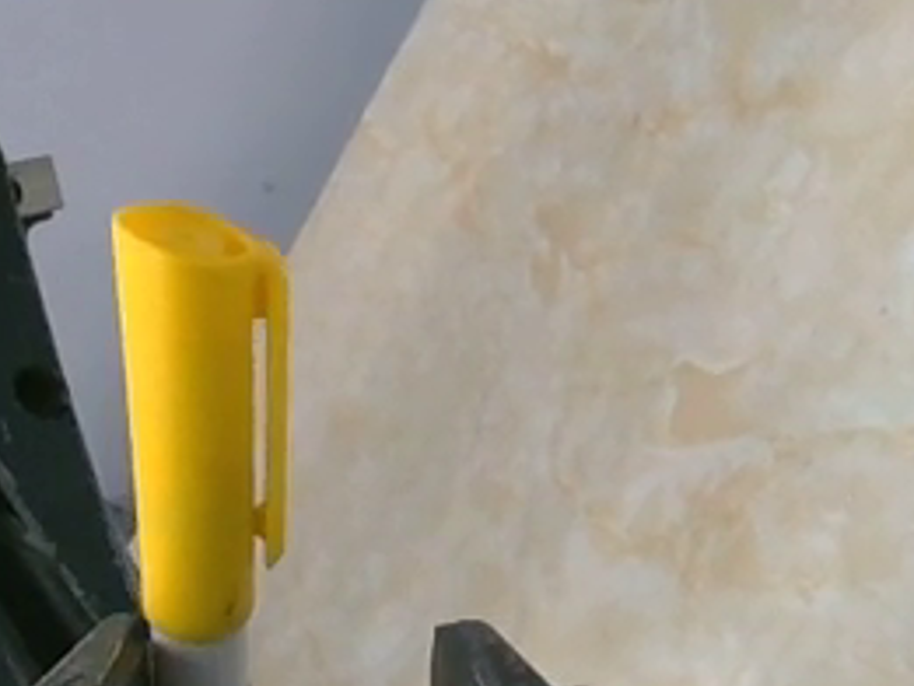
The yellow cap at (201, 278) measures 1.3 cm across.
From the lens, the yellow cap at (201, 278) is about 11.1 cm away.
